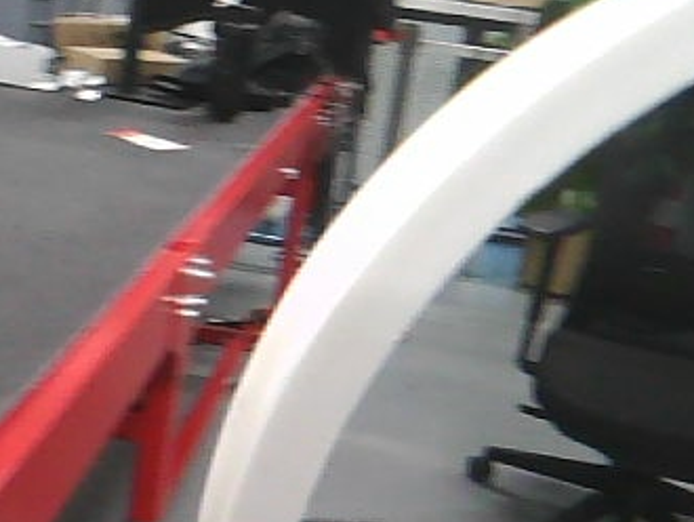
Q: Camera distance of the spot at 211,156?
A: 1.634 m.
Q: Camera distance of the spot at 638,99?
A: 0.094 m.
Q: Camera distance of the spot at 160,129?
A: 1.768 m.
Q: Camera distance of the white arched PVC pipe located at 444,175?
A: 0.093 m.
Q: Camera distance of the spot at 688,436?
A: 1.875 m.
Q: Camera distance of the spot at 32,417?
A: 0.740 m.
